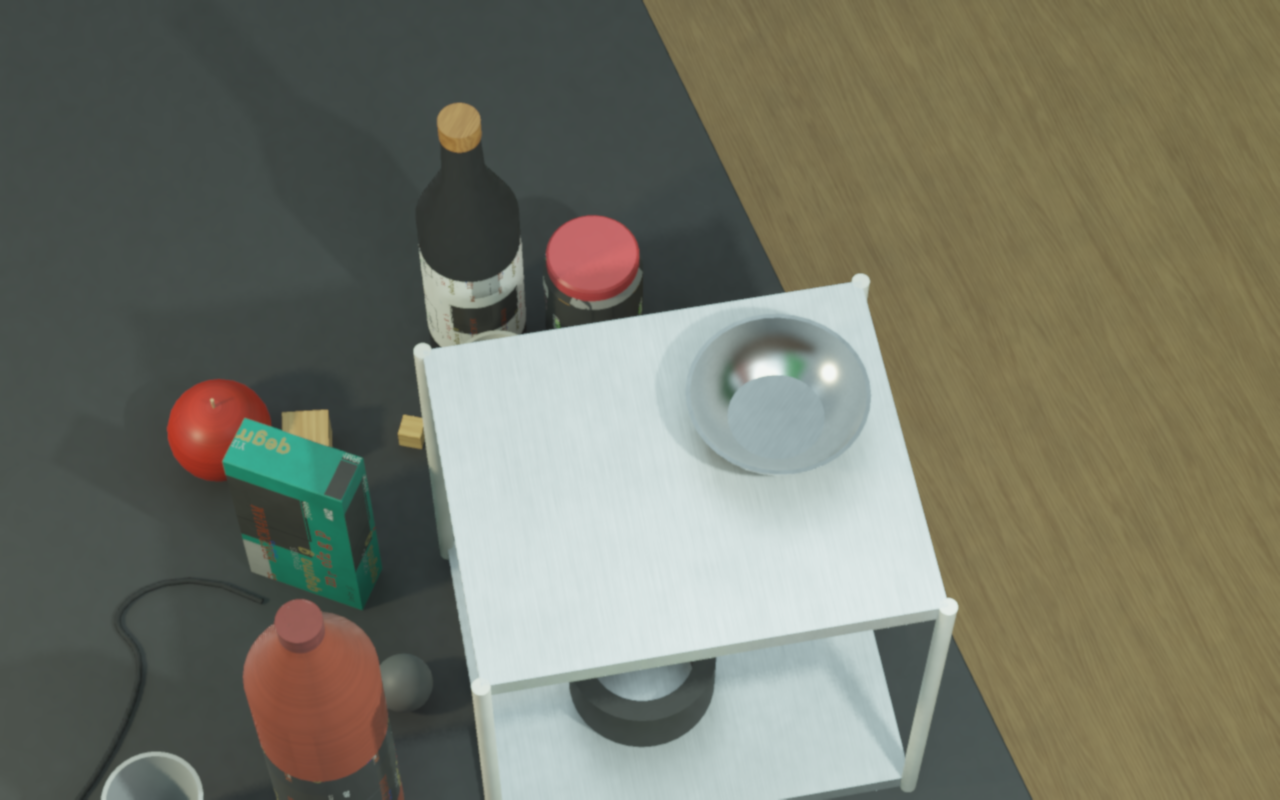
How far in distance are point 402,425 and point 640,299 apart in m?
0.208

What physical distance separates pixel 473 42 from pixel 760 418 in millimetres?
651

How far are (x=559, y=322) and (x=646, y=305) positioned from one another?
3.81 inches

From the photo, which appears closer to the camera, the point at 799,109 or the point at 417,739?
the point at 417,739

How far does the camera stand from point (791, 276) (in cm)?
297.2

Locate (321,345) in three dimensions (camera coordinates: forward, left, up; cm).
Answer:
(220.0, 25.1, 4.3)

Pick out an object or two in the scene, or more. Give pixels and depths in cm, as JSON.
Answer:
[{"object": "jar", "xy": [591, 274], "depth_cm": 210.8}, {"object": "ball", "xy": [405, 682], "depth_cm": 201.1}]

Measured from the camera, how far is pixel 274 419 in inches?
85.29

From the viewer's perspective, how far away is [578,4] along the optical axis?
236.8 cm

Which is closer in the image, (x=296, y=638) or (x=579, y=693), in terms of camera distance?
(x=296, y=638)

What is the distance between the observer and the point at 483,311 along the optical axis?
6.855 feet

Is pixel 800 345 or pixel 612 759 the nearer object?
pixel 800 345

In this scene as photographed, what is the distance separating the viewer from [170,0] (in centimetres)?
236.9

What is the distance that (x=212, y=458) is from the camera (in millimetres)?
2087

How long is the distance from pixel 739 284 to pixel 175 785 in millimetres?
608

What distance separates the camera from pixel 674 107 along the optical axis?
2.315 meters

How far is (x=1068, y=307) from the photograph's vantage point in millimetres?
2953

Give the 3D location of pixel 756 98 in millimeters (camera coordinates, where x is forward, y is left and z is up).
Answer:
(3088, -129, 334)
